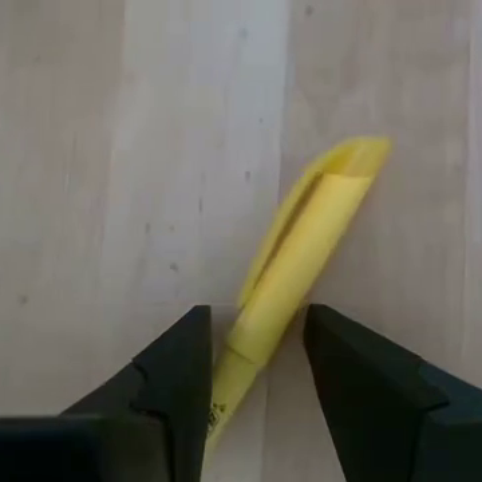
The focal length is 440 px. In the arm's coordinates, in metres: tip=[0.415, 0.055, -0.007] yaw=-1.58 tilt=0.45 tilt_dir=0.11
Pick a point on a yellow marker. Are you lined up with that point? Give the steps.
Yellow marker: at (327, 194)
Where the gripper would land: (256, 320)
Gap right in the image ≈ 0.017 m
Gap up in the image ≈ 0.029 m
Image right, in the arm's axes = (cos(yaw), sin(yaw)) = (cos(-1.58), sin(-1.58)) = (-0.009, -1.000)
Image up, in the arm's axes = (-sin(yaw), cos(yaw)) = (1.000, -0.009)
Move = gap right · image right + gap up · image up = 0.017 · (-0.009, -1.000) + 0.029 · (1.000, -0.009) = (0.029, -0.017) m
New position = tip + move = (0.415, 0.055) + (0.029, -0.017) = (0.444, 0.038) m
Length of the move = √(0.029² + (-0.017)²) = 0.034 m
Lined up (within 0.02 m)? 0.034 ≥ 0.02, so no
